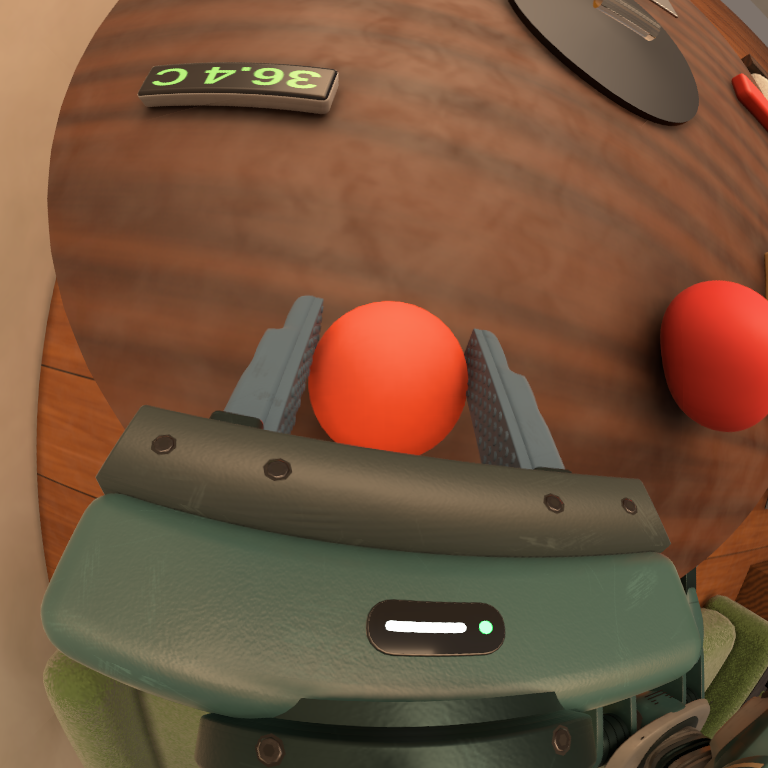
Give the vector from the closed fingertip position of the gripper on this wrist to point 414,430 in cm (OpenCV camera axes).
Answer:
(0.7, 3.7, -1.3)

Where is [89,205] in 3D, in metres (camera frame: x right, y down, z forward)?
(-0.188, -0.114, 0.173)

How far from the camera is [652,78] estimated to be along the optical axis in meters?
0.192

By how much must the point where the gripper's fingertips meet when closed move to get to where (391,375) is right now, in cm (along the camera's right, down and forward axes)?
(-0.2, 1.7, -1.6)

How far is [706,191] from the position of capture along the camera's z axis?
220 millimetres

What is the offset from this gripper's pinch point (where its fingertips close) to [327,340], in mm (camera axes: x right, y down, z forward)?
(-25, 4, -16)

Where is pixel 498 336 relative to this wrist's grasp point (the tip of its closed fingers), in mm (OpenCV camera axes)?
(60, -6, 54)

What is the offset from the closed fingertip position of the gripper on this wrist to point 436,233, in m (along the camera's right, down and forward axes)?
(0.024, -0.063, 0.046)

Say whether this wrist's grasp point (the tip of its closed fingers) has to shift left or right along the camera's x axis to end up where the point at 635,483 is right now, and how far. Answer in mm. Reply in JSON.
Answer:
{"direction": "right", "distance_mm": 54}

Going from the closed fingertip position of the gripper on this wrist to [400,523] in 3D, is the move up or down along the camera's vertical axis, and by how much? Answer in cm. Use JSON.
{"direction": "down", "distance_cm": 4.2}

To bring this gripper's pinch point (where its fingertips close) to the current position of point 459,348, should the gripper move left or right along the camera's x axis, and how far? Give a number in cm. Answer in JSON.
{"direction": "right", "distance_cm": 2.4}

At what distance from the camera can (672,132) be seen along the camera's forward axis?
0.694 feet

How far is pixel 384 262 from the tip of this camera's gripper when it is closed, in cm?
6.3

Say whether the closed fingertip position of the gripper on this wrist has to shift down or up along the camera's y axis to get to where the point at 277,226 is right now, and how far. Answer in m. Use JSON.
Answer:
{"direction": "up", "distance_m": 0.065}

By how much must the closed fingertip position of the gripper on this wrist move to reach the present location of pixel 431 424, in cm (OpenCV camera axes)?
(1.3, 3.5, -1.3)

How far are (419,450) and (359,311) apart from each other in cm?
5.6

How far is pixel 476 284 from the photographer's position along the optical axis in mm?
202

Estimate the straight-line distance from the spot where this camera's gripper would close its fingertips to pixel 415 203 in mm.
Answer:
92

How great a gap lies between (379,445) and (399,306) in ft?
0.168

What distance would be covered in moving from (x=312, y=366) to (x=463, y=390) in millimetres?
57
